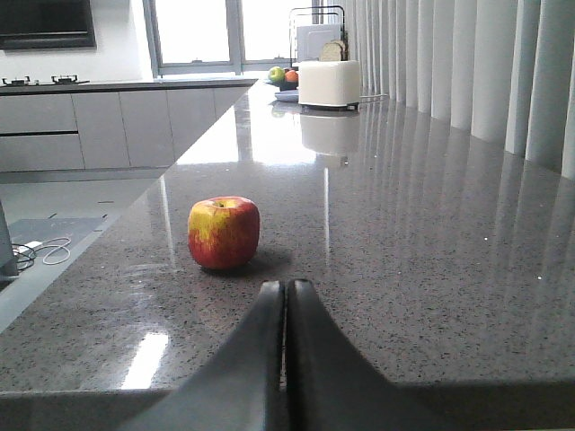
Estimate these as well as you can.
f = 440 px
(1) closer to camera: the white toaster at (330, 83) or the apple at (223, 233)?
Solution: the apple
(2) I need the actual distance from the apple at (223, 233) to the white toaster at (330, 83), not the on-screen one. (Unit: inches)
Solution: 52.0 inches
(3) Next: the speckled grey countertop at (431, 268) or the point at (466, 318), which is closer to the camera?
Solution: the point at (466, 318)
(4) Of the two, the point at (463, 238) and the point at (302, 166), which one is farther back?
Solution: the point at (302, 166)
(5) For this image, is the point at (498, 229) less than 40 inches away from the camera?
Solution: yes
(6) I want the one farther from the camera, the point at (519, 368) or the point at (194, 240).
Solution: the point at (194, 240)
